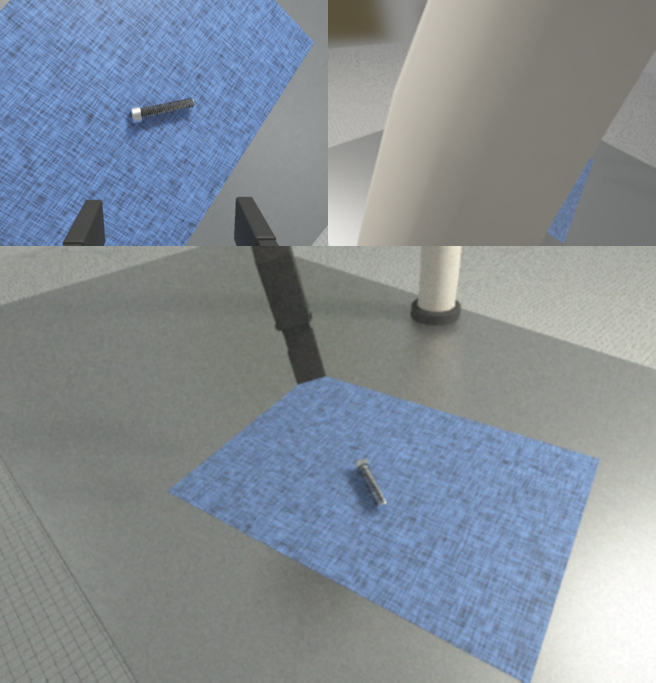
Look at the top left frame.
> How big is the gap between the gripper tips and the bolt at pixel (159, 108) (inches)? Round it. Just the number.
6
